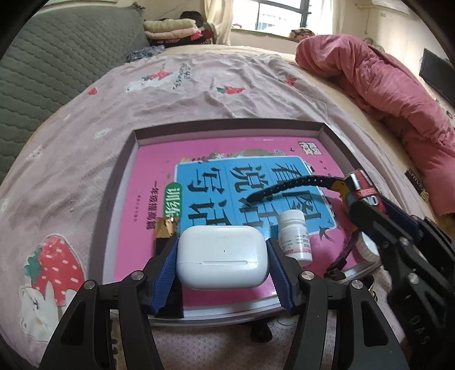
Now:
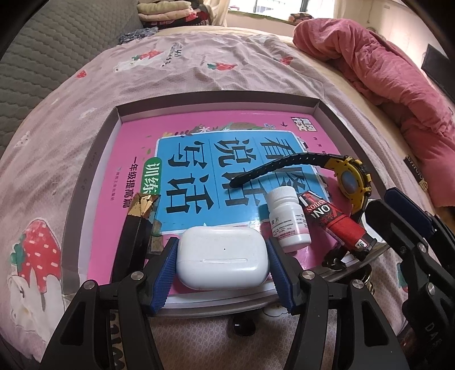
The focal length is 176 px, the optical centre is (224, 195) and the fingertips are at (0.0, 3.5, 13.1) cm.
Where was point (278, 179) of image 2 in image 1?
[288, 202]
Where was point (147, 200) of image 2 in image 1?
[171, 223]
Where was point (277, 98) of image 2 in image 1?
[286, 124]
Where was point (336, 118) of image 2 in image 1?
[339, 140]
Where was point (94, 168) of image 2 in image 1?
[116, 189]
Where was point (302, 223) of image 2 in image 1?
[305, 242]
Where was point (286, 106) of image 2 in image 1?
[293, 131]
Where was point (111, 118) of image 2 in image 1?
[129, 142]
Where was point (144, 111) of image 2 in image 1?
[160, 136]
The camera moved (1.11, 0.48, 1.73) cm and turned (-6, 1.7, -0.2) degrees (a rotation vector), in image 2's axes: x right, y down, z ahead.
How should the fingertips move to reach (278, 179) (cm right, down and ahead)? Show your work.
Same point in image 1: (288, 202)
Lens distortion: small
Corrected for the turn = (288, 202) rotated by (6, -1.7, 0.2) degrees = (282, 184)
Shift in y = 184 - 179 = 5 px, too small to triangulate
Estimated depth ≈ 16.3 cm
Right of the camera = (x - centre x) × depth / focal length = (278 - 224) × 16.3 / 176 = 5.0 cm
Down from the camera = (y - centre y) × depth / focal length = (179 - 195) × 16.3 / 176 = -1.5 cm
Offset = (right, down, depth) - fingertips = (5.0, -1.5, 16.3) - (0.0, 3.5, 13.1) = (5.0, -5.0, 3.2) cm
Would closing now pinch that exact spot? no
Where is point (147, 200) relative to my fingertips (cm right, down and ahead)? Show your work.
Same point in image 1: (171, 223)
Lens distortion: too large to triangulate
Estimated depth ≈ 12.2 cm
Right of the camera ≈ -5.8 cm
Down from the camera ≈ 0.4 cm
Offset = (right, down, depth) - fingertips = (-5.8, 0.4, 12.2) - (0.0, 3.5, 13.1) = (-5.8, -3.1, -0.9) cm
Would closing now pinch that exact spot? no
